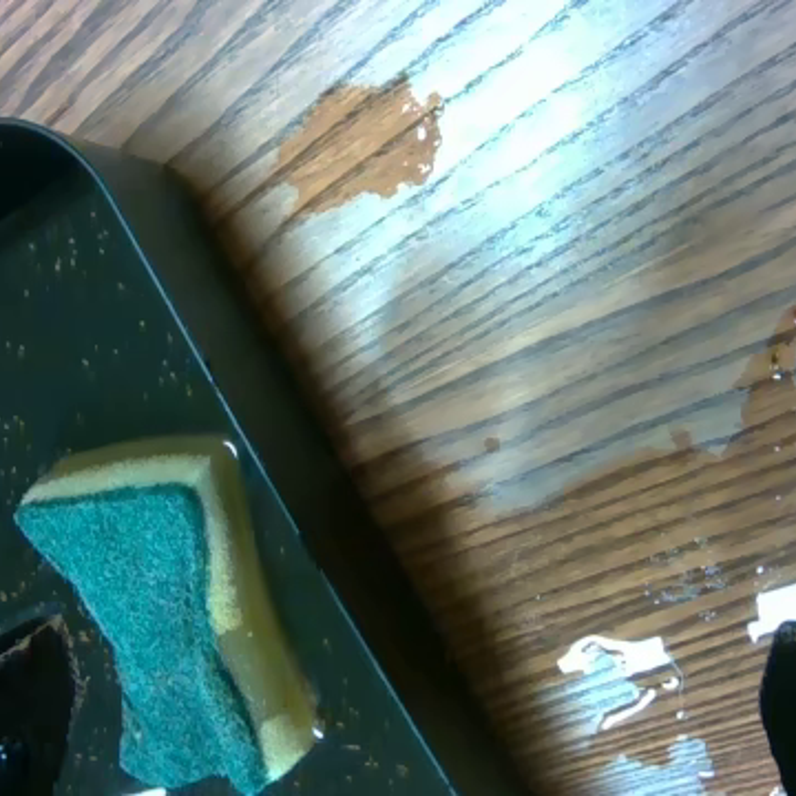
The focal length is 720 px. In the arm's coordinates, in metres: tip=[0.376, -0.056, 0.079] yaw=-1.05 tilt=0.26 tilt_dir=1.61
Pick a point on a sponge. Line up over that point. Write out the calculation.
Sponge: pixel (135, 516)
Where the gripper would land: (497, 433)
Gap right in the image ≈ -0.083 m
Gap up in the image ≈ -0.018 m
Image right, in the arm's axes = (cos(yaw), sin(yaw)) = (cos(-1.05), sin(-1.05)) = (0.498, -0.867)
Image up, in the arm's axes = (-sin(yaw), cos(yaw)) = (0.867, 0.498)
Move = gap right * image right + gap up * image up = -0.083 * (0.498, -0.867) + (-0.018) * (0.867, 0.498) = (-0.057, 0.063) m
Goal = tip + move = (0.376, -0.056) + (-0.057, 0.063) = (0.319, 0.007) m
Distance to move = sqrt((-0.057)^2 + 0.063^2) = 0.085 m
Already lined up (within 0.02 m)? 0.085 >= 0.02, so no
